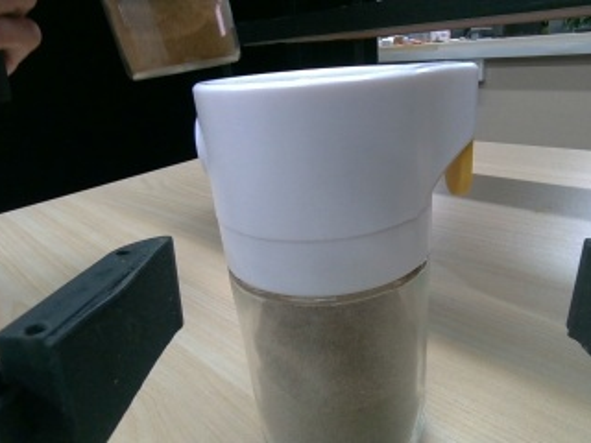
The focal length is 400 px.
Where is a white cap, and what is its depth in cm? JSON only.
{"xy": [329, 143], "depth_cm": 9.5}
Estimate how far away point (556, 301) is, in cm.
27.4
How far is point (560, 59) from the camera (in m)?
1.449
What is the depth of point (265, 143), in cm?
9.7
